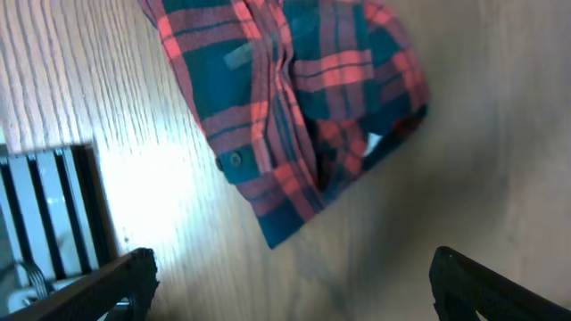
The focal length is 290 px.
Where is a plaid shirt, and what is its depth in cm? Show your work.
Location: (300, 78)
Opposite edges: (200, 126), (400, 26)
Size in pixels = sqrt((400 - 200)**2 + (126 - 26)**2) = 224 px
Actual size ~ 17.8 cm
Distance from the camera = focal length * actual size / size in pixels = 290 * 17.8 / 224 = 23.0 cm
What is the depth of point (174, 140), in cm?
25.6
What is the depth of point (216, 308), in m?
0.270
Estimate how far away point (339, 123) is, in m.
0.216
